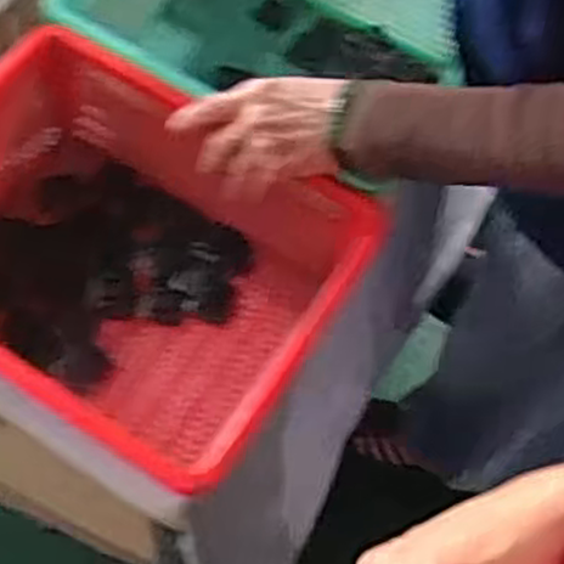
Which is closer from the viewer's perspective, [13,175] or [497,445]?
[13,175]

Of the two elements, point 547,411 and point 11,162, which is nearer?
point 11,162

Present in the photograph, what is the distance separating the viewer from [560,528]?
37.9 centimetres

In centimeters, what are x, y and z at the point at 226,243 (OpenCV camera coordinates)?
(-4.3, -3.0, 73.3)

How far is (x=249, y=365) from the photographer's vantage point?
27.26 inches

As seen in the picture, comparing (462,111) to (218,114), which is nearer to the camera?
(462,111)

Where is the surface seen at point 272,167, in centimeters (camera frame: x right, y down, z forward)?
(-0.6, -7.9, 64.8)

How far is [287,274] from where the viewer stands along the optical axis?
0.730m

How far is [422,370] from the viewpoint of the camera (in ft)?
4.742

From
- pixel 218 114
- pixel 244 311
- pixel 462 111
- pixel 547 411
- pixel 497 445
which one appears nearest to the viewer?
pixel 462 111

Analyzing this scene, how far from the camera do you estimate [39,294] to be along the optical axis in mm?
691

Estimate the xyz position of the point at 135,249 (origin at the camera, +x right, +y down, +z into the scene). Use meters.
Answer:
(-0.113, -0.025, 0.723)

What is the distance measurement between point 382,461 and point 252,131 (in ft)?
2.797

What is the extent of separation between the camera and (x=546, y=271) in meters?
0.773

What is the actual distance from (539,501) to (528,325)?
502 mm

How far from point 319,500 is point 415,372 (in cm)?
42.2

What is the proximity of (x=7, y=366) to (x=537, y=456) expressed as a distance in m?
0.705

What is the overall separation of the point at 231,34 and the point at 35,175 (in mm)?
214

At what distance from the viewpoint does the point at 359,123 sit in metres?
0.606

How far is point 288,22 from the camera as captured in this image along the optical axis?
846 mm

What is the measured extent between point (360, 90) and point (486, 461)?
0.688 m

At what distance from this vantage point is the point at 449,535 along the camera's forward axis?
1.276 ft

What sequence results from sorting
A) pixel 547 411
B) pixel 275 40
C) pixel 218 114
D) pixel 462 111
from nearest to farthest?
pixel 462 111 → pixel 218 114 → pixel 275 40 → pixel 547 411
